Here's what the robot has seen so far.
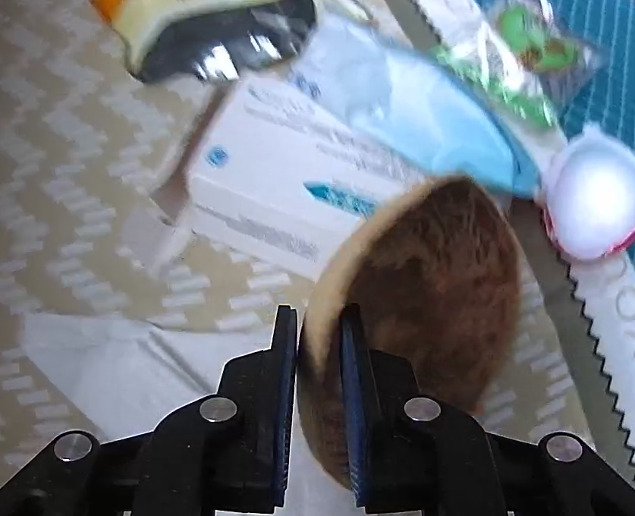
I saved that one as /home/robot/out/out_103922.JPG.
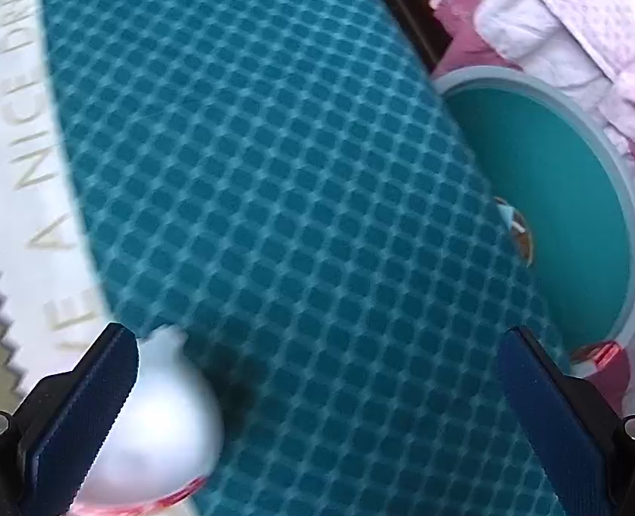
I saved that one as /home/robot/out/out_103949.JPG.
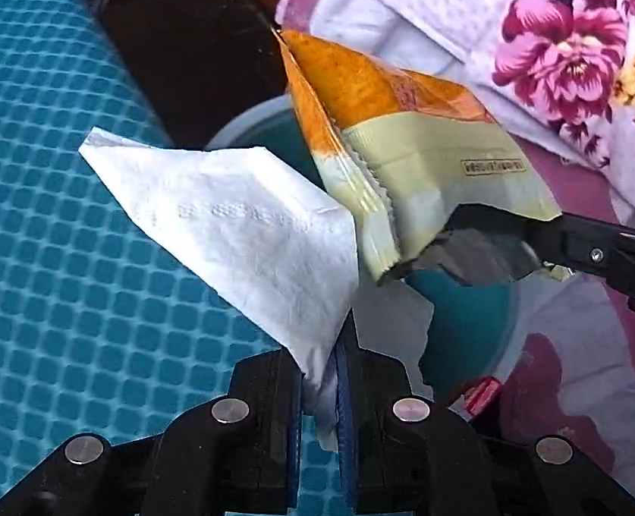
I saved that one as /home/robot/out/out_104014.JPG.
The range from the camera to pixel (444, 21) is 15.0 in.
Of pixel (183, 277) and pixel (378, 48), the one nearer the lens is pixel (183, 277).
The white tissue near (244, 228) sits 4.8 in from the camera.
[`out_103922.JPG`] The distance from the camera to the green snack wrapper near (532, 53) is 8.2 in.
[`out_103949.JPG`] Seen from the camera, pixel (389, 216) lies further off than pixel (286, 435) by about 1.5 in.
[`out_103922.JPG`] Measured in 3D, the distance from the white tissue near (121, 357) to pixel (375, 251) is 4.4 in.
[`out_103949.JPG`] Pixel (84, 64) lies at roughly 7.3 in from the camera.
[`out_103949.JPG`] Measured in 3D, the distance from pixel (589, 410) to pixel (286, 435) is 4.5 in.
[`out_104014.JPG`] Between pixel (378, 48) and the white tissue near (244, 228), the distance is 16.5 in.
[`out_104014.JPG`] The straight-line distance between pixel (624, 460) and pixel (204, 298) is 20.8 in.
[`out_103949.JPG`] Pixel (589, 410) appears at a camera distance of 3.1 in.
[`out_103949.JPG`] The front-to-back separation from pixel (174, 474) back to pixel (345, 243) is 2.6 in.
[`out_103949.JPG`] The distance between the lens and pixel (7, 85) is 6.8 in.
